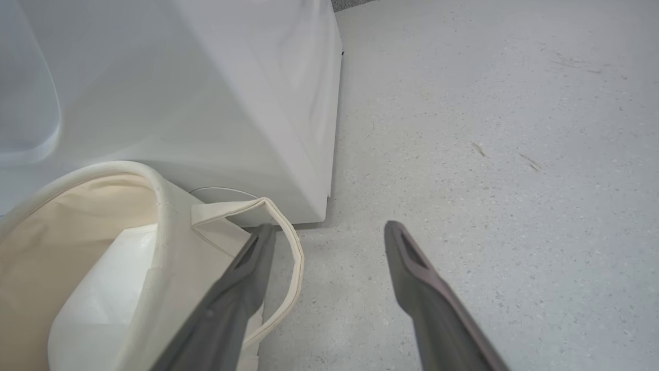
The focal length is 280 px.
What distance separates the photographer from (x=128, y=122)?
243 mm

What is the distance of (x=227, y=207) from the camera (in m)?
0.26

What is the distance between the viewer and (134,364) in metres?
0.17

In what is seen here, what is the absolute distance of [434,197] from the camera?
1.313 feet

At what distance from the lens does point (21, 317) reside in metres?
0.32

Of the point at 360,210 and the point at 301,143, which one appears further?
the point at 360,210

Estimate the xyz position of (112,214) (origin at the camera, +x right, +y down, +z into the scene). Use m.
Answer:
(-0.284, 0.038, 0.356)

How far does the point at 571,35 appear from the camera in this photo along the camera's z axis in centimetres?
49.2

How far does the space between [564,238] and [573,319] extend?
0.09m

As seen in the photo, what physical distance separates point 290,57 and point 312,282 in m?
0.29

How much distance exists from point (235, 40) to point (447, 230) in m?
0.33

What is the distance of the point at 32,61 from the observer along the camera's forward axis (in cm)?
20.6

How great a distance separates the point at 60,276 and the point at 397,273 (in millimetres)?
483

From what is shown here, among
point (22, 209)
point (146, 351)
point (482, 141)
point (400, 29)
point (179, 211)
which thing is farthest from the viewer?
point (400, 29)

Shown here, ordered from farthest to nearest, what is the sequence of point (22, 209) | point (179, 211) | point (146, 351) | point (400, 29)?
point (400, 29) → point (22, 209) → point (179, 211) → point (146, 351)

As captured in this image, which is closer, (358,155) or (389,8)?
(358,155)

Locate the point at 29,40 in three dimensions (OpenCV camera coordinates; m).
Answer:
(-0.209, -0.101, 0.182)

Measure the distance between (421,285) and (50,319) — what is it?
0.49 meters

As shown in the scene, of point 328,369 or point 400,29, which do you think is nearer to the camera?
point 328,369

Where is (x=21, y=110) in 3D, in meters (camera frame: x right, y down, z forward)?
(-0.306, -0.075, 0.261)

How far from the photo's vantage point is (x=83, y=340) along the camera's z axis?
1.007 feet

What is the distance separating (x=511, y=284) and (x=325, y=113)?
344 mm

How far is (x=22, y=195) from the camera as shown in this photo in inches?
14.65
